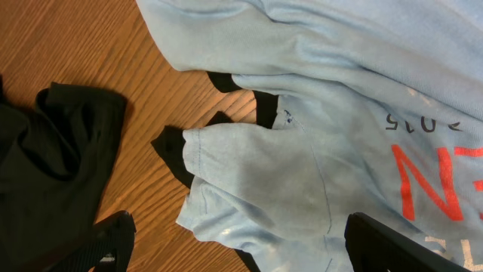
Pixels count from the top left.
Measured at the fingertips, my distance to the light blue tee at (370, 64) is 139 millimetres.
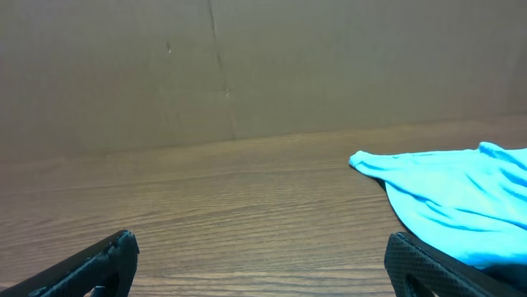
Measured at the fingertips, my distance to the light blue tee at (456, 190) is 378 millimetres.
